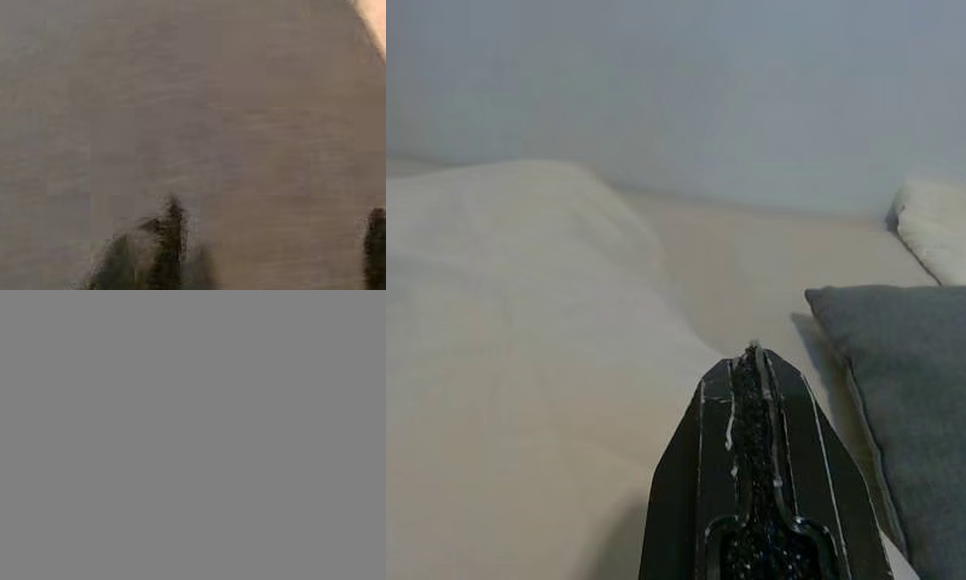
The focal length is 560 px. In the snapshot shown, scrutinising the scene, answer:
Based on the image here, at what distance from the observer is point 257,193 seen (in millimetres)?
156

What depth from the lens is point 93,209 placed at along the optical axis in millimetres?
170

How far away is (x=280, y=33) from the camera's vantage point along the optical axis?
207mm

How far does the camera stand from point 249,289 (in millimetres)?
136

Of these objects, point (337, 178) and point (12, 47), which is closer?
point (337, 178)

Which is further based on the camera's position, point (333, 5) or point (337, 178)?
point (333, 5)

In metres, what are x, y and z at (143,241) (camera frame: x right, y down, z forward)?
(-0.008, 0.016, 0.092)

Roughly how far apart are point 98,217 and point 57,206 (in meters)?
0.017

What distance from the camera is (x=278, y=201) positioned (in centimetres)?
15.3

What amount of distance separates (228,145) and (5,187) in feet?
0.253

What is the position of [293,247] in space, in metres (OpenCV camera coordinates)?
(0.026, 0.027, 0.142)

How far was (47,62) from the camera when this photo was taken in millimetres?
223

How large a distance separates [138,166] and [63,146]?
31mm

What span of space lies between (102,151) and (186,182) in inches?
1.35

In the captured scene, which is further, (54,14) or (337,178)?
(54,14)

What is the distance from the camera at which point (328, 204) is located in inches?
5.94

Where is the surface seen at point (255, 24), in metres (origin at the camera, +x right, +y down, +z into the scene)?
(0.024, -0.045, 0.210)

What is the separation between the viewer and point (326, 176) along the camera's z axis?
15.9cm

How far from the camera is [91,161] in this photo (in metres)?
0.183

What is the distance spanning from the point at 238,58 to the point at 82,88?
0.058m

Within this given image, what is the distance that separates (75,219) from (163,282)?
89 mm
